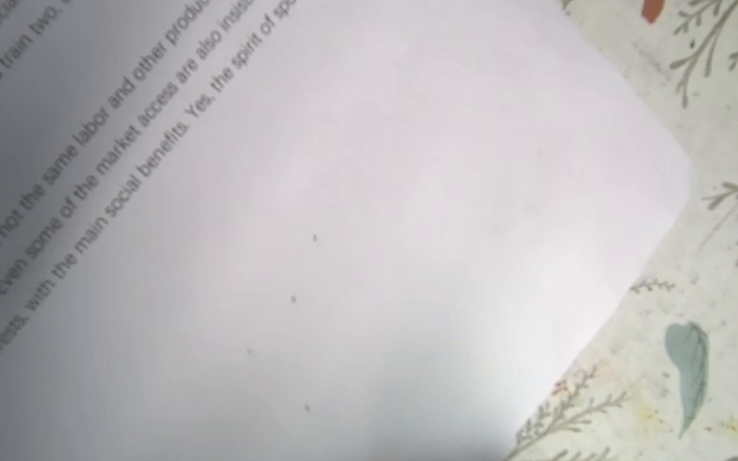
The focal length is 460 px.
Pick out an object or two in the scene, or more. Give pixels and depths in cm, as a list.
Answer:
- mid-table sheet (252, 228): 9.9 cm

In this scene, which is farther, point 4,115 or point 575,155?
point 575,155

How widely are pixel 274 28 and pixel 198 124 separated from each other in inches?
1.01

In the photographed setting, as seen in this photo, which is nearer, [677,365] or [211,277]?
[211,277]

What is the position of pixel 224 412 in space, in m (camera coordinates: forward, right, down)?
(0.096, -0.032, 0.038)

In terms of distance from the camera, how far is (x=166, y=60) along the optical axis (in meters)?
0.097

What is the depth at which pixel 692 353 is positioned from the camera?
12.5cm

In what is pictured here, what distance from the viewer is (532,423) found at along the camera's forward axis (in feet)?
0.371

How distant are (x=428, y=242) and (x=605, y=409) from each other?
0.206 feet

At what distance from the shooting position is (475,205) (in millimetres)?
112

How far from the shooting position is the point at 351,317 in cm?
10.4

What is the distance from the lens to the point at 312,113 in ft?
0.341

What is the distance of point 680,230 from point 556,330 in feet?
0.140

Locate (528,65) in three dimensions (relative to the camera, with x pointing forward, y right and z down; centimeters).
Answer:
(11.7, 3.8, -3.6)

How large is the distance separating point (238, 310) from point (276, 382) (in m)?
0.017

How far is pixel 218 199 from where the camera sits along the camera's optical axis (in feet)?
0.321

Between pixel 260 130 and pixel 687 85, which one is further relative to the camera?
pixel 687 85

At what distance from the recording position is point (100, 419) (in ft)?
0.294
